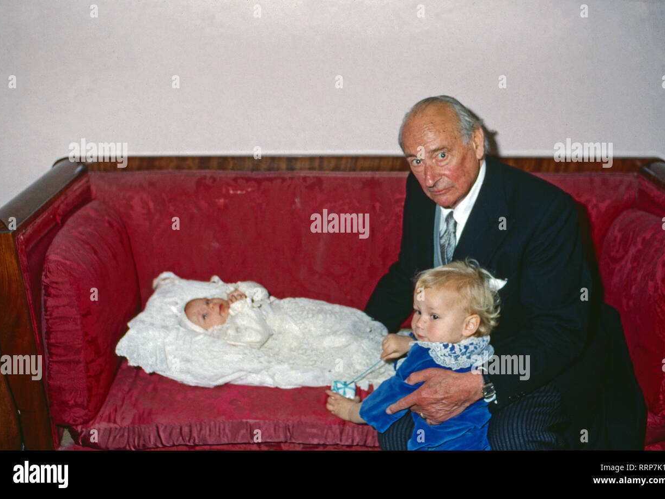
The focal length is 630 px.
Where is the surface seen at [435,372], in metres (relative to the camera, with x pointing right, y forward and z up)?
(0.28, 1.72, -0.34)

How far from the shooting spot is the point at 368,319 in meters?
2.24

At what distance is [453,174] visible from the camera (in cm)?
179

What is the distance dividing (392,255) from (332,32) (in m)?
0.88

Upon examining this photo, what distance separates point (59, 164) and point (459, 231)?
4.92 ft

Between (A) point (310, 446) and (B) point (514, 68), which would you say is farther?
(B) point (514, 68)

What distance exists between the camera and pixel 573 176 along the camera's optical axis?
2.31 meters

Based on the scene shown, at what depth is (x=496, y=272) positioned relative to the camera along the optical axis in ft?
6.08

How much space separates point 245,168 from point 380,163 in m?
0.51

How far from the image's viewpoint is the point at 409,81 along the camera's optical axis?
2.43 m

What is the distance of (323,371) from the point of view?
2.04 m

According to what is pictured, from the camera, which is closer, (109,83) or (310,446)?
(310,446)

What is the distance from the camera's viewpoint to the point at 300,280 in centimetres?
243

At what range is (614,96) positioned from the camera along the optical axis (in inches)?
96.5

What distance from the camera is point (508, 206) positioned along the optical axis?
184 centimetres

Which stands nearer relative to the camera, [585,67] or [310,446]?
[310,446]

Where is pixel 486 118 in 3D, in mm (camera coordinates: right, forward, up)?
(608, 2479, 516)

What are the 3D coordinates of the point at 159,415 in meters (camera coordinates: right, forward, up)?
(-0.53, 1.94, -0.51)

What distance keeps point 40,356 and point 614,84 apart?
2.25 metres

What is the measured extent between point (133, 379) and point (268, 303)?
0.53 metres

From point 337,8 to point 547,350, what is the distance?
1.46m
